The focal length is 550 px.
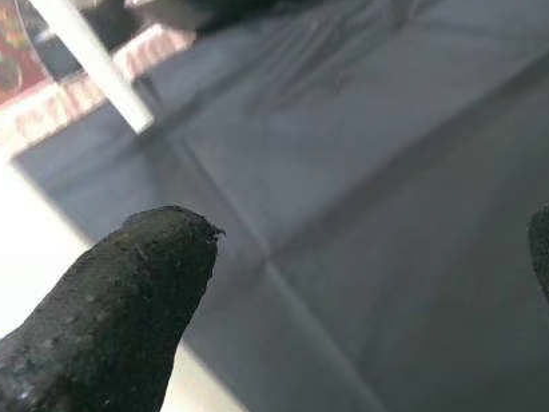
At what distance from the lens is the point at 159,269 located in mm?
81

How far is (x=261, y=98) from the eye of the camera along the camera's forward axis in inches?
23.84

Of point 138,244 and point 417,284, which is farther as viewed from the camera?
point 417,284

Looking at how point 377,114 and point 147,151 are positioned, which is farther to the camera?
point 147,151

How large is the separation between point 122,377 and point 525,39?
0.46 meters

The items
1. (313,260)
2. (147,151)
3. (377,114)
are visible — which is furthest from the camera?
(147,151)

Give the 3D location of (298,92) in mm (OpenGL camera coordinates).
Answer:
(26, 119, -573)

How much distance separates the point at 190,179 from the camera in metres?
0.53

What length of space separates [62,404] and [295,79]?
0.57 m

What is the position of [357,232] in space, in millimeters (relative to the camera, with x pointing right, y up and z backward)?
(52, -16, -342)

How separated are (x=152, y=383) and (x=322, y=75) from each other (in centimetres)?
53.1

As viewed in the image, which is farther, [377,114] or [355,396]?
[377,114]

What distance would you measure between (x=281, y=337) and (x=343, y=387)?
0.06 m

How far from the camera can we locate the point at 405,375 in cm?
24.1

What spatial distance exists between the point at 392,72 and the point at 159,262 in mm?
465

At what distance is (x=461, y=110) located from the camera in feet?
1.31

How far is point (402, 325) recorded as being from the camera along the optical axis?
10.38 inches

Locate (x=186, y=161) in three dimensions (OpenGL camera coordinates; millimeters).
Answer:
(-88, 46, -564)

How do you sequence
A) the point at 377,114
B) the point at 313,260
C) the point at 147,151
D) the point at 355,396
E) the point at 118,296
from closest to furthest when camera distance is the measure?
the point at 118,296 → the point at 355,396 → the point at 313,260 → the point at 377,114 → the point at 147,151

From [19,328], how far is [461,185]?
0.30 m

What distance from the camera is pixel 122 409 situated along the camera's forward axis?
73mm

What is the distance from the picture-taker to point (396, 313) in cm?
27.1

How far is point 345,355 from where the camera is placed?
0.875ft
